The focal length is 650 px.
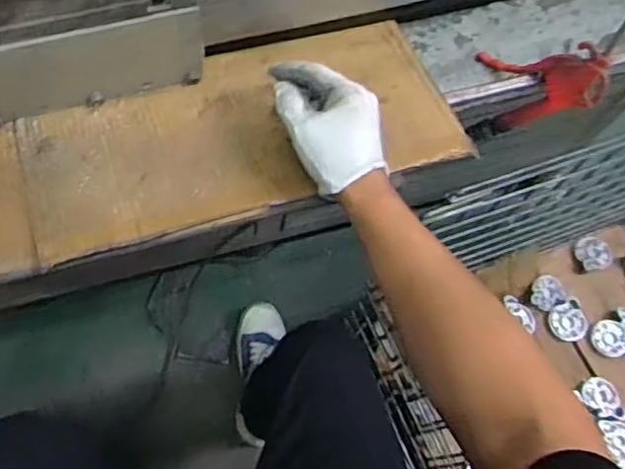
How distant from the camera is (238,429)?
3.953ft

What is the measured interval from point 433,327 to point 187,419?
0.893 metres

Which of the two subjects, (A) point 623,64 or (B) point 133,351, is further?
(B) point 133,351

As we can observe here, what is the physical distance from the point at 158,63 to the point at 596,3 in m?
0.514

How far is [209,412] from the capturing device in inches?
50.20

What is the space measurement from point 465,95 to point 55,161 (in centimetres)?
42.0

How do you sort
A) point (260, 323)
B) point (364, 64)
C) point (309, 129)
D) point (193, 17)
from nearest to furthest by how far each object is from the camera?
1. point (309, 129)
2. point (193, 17)
3. point (364, 64)
4. point (260, 323)

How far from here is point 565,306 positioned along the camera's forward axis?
131.2cm

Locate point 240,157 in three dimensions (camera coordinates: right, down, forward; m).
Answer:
(-0.066, -0.070, 0.585)

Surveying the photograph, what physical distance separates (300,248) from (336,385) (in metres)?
0.646

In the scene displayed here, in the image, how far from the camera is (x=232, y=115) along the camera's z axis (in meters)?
0.613

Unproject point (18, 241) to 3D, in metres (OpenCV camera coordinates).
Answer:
(-0.249, 0.006, 0.526)

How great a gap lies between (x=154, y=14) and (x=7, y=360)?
90.3 centimetres

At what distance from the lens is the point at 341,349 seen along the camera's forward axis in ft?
2.733

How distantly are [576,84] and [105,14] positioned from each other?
18.70 inches

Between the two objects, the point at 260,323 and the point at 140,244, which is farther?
the point at 260,323

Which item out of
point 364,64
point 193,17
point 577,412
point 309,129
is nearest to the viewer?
point 577,412

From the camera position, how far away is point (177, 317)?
1291 mm

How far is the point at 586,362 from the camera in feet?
4.258

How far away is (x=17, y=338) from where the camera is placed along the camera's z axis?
3.886 feet

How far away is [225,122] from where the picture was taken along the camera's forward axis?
60.6 cm

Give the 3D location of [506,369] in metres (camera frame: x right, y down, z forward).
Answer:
(0.134, 0.095, 0.474)

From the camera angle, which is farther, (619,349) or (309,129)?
(619,349)
